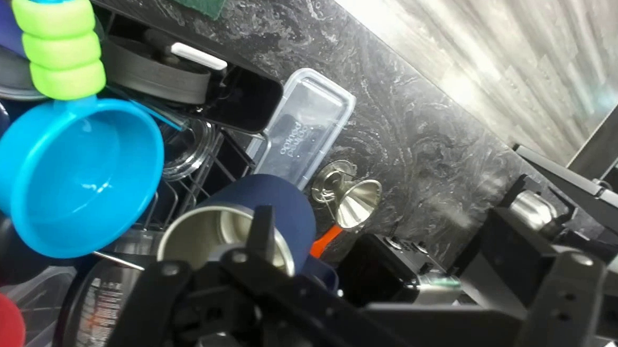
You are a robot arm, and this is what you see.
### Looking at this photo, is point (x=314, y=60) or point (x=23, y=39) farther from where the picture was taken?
Point (x=314, y=60).

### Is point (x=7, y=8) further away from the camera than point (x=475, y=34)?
No.

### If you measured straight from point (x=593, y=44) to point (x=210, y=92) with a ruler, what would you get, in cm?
384.9cm.

